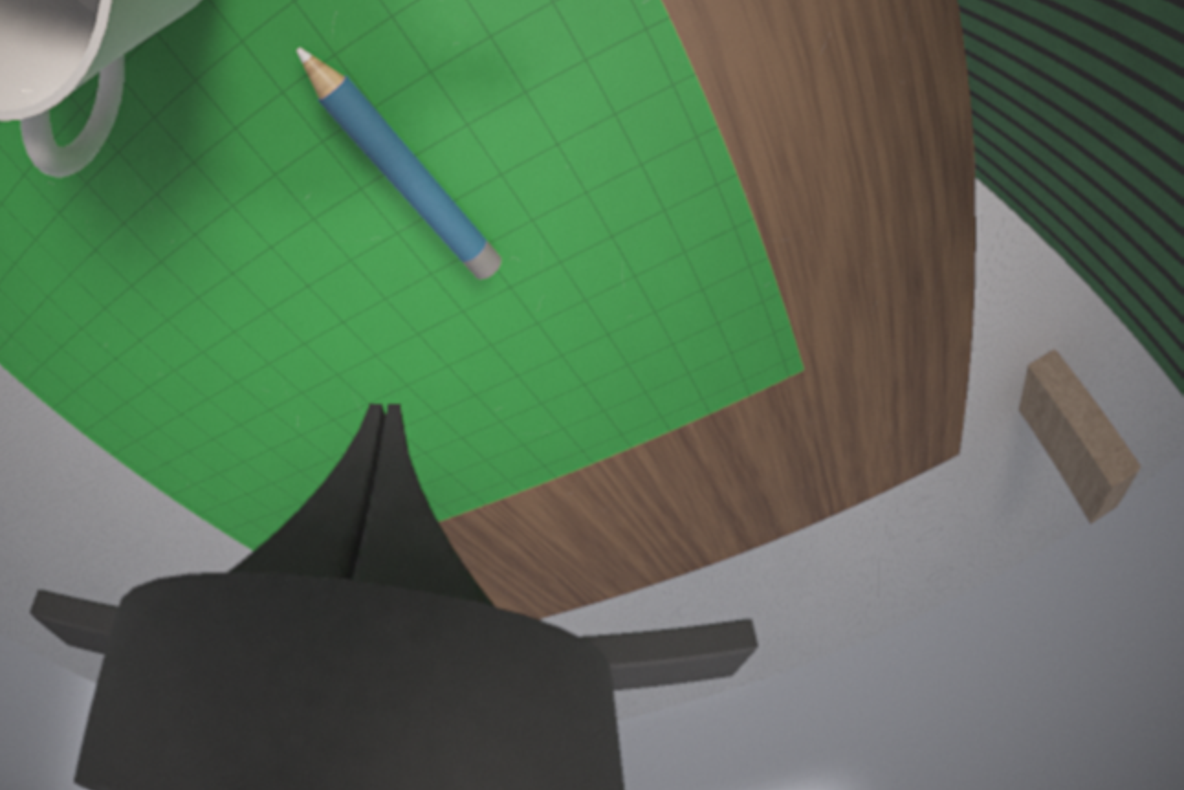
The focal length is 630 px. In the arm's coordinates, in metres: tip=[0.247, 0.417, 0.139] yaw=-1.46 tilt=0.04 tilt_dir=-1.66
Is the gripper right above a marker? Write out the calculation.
Marker: at (400, 167)
Spot straight below the gripper: (424, 129)
Offset right in the picture ≈ -0.009 m
Offset up in the picture ≈ -0.010 m
Picture right, in the arm's axes = (cos(yaw), sin(yaw)) = (cos(-1.46), sin(-1.46)) = (0.111, -0.994)
Picture up, in the arm's axes = (-sin(yaw), cos(yaw)) = (0.994, 0.111)
Move = offset right × picture right + offset up × picture up = -0.009 × (0.111, -0.994) + (-0.010) × (0.994, 0.111) = (-0.011, 0.008) m
New position = tip + move = (0.247, 0.417) + (-0.011, 0.008) = (0.236, 0.425) m
Length of the move = √((-0.011)² + 0.008²) = 0.014 m
Lined up (within 0.02 m)? 0.014 < 0.02, so yes
